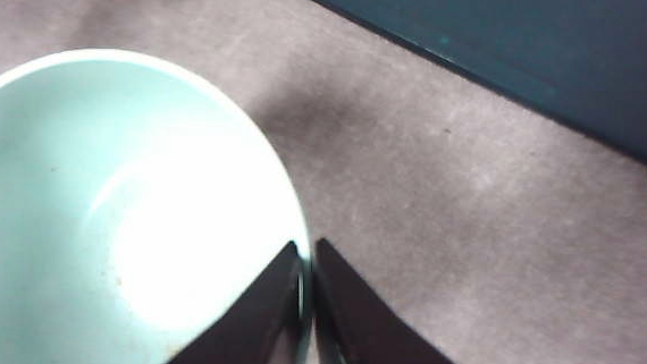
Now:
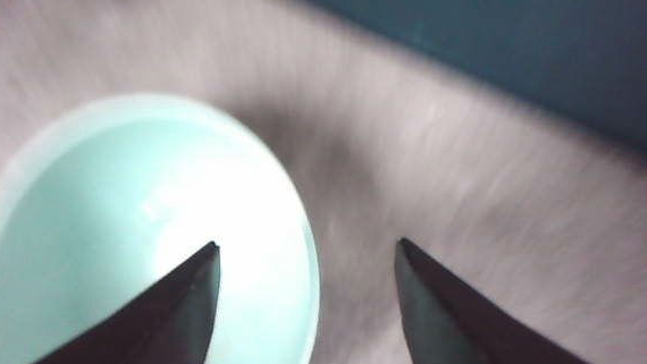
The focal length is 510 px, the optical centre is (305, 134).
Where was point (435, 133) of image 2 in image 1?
[456, 136]
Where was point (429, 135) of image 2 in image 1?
[450, 138]
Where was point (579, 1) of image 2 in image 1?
[595, 20]
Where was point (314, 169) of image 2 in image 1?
[341, 165]
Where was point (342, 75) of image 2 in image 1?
[370, 79]
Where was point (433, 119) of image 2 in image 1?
[454, 123]
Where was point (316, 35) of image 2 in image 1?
[347, 42]
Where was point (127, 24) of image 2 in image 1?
[173, 24]
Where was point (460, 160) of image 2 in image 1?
[478, 162]
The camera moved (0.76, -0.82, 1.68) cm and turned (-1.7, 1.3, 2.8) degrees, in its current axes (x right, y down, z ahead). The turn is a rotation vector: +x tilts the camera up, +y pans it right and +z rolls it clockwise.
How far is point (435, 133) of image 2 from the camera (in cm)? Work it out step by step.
Same point in image 1: (456, 136)
Lens distortion: small
Corrected for the turn = (456, 136) rotated by (1.7, -1.3, -2.8) degrees = (443, 114)
Disparity in y = 114 - 133 = -19 px
Pixels from centre = 114 - 134 = -20 px
Depth = (focal length · move down - pixels from centre · move ahead) / disparity = (510 · (-0.82) - (-20) · 1.68) / (-19) = (-418.2 - (-33.6)) / (-19) = -384.6 / (-19) = 20.2 cm
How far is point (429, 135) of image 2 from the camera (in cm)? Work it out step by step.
Same point in image 1: (450, 138)
Lens distortion: small
Corrected for the turn = (450, 138) rotated by (1.7, -1.3, -2.8) degrees = (437, 116)
Disparity in y = 116 - 135 = -19 px
Pixels from centre = 116 - 134 = -18 px
Depth = (focal length · move down - pixels from centre · move ahead) / disparity = (510 · (-0.82) - (-18) · 1.68) / (-19) = (-418.2 - (-30.24)) / (-19) = -387.96 / (-19) = 20.4 cm
